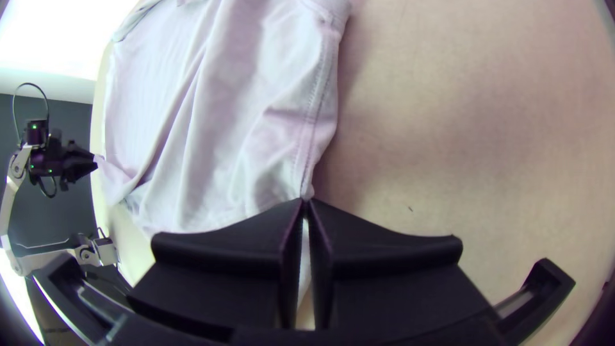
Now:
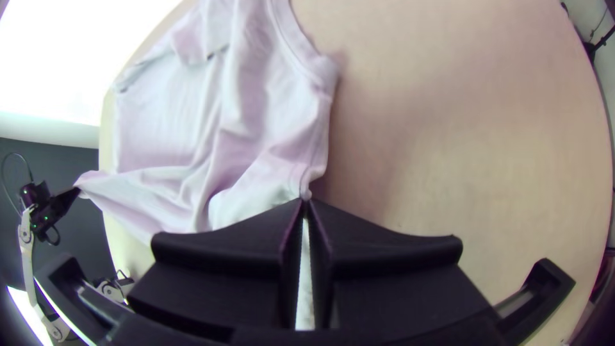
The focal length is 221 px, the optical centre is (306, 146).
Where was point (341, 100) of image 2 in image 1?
[352, 38]
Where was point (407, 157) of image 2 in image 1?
[432, 117]
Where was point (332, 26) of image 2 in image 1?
out of view
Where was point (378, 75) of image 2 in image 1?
[401, 15]
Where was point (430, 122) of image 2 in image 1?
[464, 77]
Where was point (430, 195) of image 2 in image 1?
[456, 171]
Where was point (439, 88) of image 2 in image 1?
[475, 41]
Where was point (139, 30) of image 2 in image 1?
out of view
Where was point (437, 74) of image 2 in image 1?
[473, 26]
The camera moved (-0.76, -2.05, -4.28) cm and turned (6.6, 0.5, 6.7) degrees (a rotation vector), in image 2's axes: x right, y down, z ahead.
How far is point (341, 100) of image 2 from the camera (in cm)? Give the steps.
Match in image 1: (352, 38)
Lens distortion: too large to triangulate
Estimated depth ≈ 18.2 cm
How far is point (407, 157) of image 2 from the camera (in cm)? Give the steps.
Match in image 1: (432, 117)
Lens distortion: too large to triangulate
Estimated depth ≈ 15.5 cm
